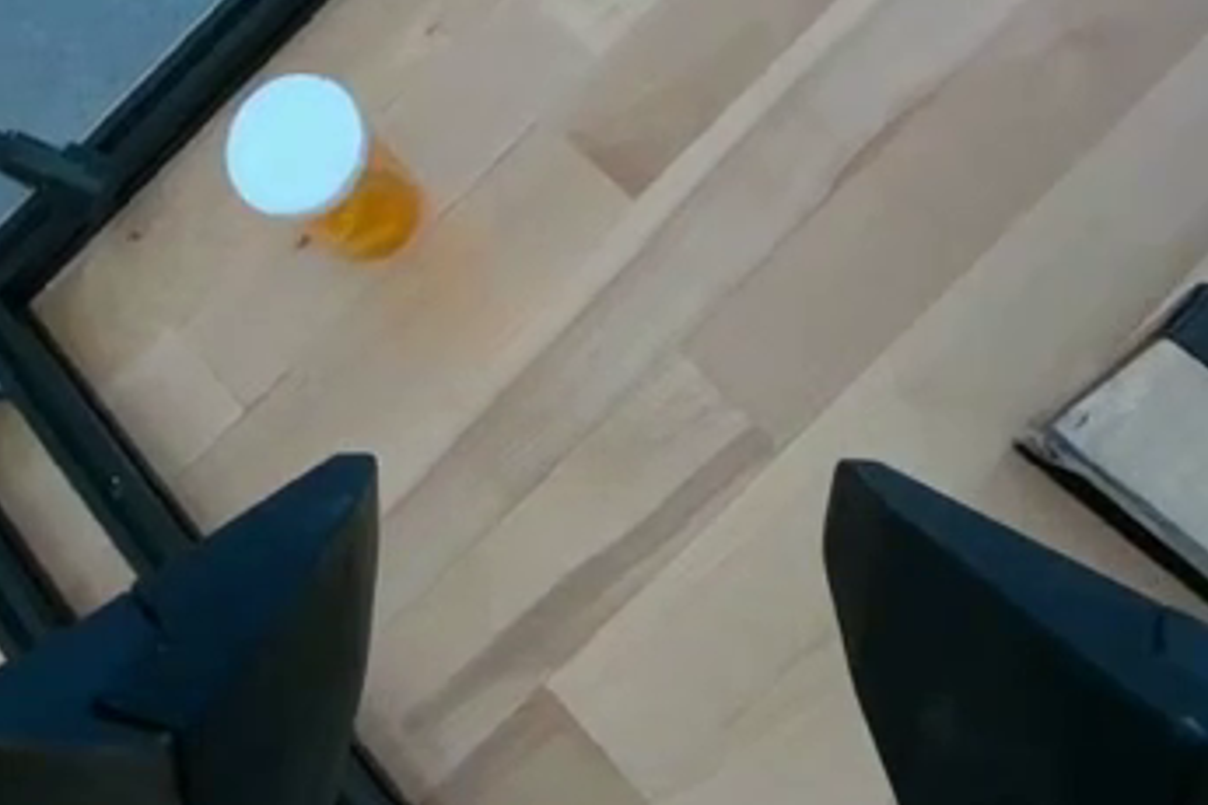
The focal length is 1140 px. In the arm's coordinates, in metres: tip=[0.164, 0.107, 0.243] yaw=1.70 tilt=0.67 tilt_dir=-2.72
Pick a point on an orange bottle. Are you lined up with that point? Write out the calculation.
Orange bottle: pixel (320, 173)
Spot straight below the gripper: (726, 610)
Error right in the image ≈ -0.112 m
Error up in the image ≈ 0.127 m
Image right, in the arm's axes = (cos(yaw), sin(yaw)) = (cos(1.70), sin(1.70)) = (-0.129, 0.992)
Image up, in the arm's axes = (-sin(yaw), cos(yaw)) = (-0.992, -0.129)
Move = error right * image right + error up * image up = -0.112 * (-0.129, 0.992) + 0.127 * (-0.992, -0.129) = (-0.112, -0.127) m
Target = tip + move = (0.164, 0.107) + (-0.112, -0.127) = (0.052, -0.020) m
Distance to move = sqrt((-0.112)^2 + (-0.127)^2) = 0.169 m
Lined up (within 0.02 m)? 0.169 >= 0.02, so no
